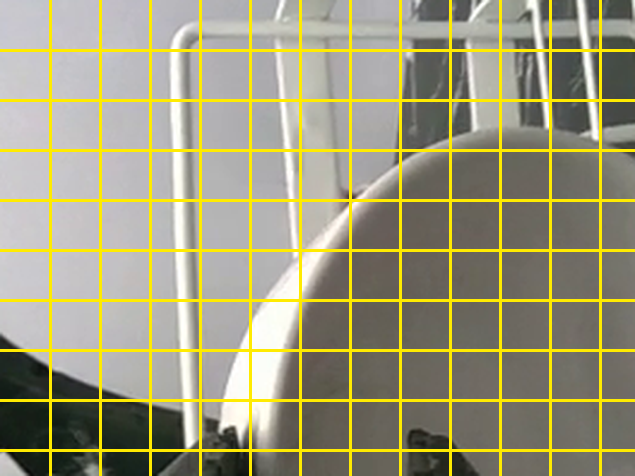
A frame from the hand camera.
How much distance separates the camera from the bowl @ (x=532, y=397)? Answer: 18.4 cm
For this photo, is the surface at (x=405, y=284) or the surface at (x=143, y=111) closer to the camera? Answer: The surface at (x=405, y=284)
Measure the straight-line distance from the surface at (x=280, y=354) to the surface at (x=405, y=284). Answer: 3.2 cm
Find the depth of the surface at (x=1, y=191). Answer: 64.0 cm
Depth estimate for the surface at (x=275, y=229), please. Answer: 69.3 cm
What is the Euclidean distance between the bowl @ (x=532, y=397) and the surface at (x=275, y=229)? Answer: 51.4 cm
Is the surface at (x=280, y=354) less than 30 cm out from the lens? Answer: Yes
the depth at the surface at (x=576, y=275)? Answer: 18.0 cm
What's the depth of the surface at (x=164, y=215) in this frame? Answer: 67.0 cm
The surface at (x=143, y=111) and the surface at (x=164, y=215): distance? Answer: 7.6 cm
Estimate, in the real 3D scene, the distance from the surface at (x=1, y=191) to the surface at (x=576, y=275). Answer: 51.7 cm
